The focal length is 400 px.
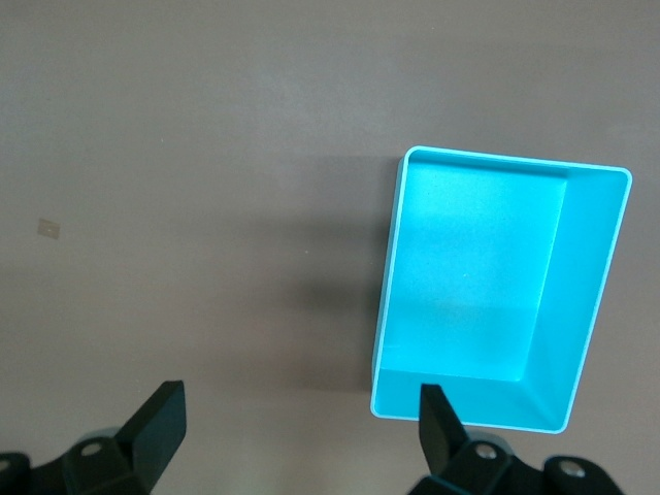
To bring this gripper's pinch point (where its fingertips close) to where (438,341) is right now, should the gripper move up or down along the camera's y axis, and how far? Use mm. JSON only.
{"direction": "down", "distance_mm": 71}

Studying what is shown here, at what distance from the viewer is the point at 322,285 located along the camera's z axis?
21.61 inches

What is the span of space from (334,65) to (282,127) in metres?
0.10

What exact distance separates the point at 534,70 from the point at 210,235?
0.46 metres

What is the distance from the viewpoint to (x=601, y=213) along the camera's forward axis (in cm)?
44.5

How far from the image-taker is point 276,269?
54.5 cm

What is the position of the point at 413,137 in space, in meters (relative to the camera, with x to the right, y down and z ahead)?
(0.102, -0.141, 0.504)

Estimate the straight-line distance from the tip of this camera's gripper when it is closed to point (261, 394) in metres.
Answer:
0.46

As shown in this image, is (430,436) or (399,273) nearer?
(430,436)

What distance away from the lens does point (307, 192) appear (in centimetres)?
52.1

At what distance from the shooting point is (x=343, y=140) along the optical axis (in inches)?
19.93

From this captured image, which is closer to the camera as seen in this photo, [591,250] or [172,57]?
[591,250]

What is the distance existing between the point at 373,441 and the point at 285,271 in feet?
0.97

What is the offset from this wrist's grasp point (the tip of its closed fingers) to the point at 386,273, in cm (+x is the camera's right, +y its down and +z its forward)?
(7.8, -2.9, 34.0)

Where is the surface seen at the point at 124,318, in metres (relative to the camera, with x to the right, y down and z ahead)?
(-0.297, 0.098, 0.565)

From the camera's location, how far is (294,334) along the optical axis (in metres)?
0.57

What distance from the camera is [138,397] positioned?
0.59m

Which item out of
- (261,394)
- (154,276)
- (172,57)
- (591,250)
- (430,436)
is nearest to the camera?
(430,436)

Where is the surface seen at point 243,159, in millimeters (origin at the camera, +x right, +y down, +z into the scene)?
(-114, -116, 513)

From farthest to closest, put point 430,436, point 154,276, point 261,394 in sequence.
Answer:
point 261,394 → point 154,276 → point 430,436

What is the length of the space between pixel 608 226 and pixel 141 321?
603 millimetres

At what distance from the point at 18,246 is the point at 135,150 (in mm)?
220

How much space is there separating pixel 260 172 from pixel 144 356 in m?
0.32

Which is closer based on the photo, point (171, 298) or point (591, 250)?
point (591, 250)

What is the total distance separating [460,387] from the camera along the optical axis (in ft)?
1.80

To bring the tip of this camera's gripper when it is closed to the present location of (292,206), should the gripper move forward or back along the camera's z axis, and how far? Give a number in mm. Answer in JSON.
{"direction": "forward", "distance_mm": 362}

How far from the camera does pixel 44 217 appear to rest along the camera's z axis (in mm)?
534
